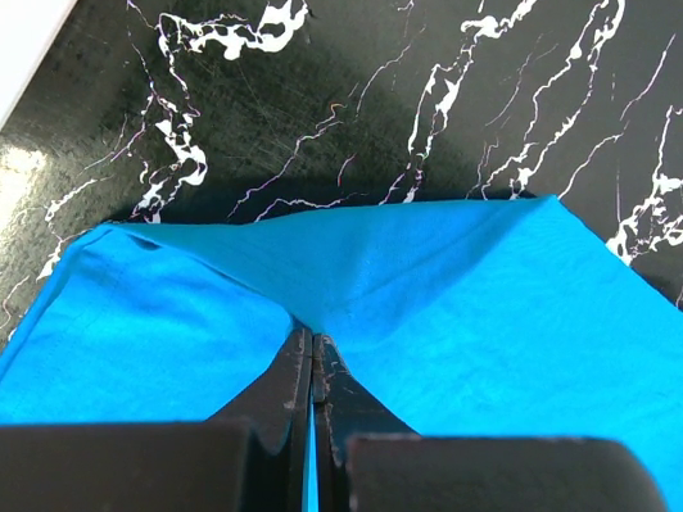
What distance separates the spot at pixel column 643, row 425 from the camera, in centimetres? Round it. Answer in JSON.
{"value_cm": 37}

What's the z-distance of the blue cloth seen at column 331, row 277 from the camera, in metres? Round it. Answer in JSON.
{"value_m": 0.26}

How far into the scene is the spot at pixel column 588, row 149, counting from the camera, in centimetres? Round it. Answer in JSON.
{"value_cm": 30}

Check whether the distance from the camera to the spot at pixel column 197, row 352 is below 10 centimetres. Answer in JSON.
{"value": false}

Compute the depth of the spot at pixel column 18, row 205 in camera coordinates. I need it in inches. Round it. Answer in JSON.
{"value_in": 8}

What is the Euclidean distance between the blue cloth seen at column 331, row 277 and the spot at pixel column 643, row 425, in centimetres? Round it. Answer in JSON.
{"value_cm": 28}

